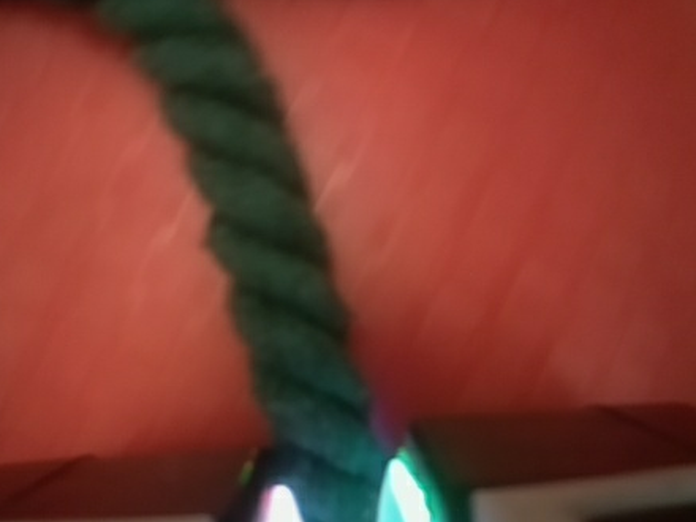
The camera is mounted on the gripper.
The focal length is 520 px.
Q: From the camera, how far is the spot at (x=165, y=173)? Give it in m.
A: 0.075 m
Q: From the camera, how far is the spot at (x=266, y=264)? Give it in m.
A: 0.070 m
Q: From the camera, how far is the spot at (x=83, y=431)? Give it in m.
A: 0.070 m
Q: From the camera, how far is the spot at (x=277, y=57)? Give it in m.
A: 0.078 m
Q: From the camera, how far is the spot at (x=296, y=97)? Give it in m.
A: 0.078 m
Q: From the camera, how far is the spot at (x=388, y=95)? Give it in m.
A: 0.079 m
